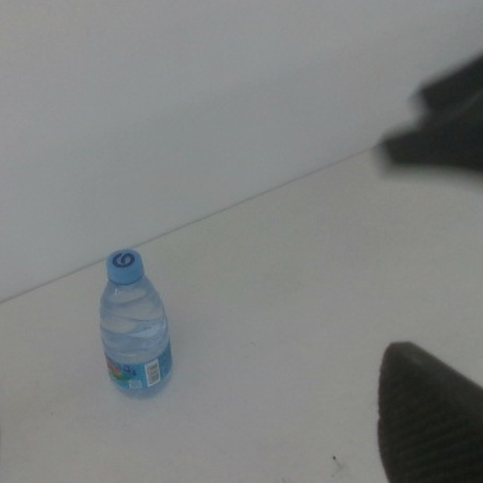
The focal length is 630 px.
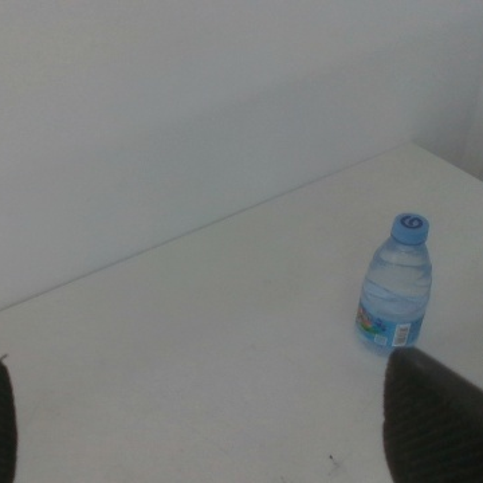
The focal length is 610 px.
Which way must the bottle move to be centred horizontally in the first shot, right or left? Right.
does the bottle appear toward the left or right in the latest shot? Right.
